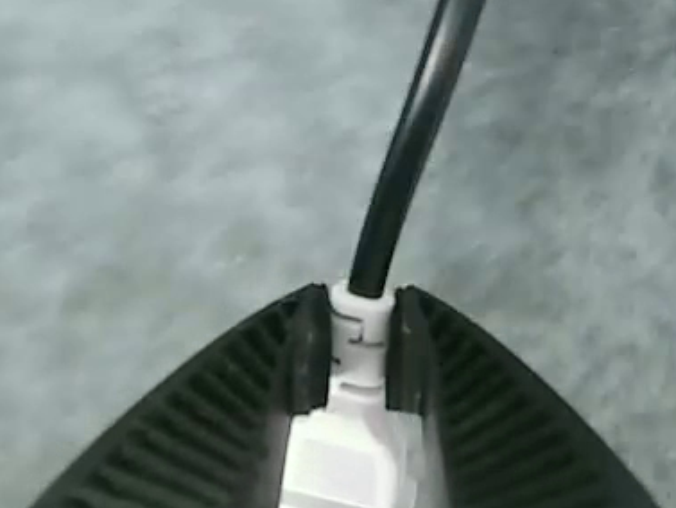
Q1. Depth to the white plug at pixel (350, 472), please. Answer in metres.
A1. 0.148 m from the camera.

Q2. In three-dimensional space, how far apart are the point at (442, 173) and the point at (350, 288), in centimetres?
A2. Roughly 4.0 cm in a straight line.

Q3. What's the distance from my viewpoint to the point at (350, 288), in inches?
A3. Maybe 5.3 in.

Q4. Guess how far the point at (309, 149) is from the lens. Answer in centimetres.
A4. Close to 16.2 cm.

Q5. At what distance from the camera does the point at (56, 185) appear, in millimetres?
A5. Looks like 171 mm.

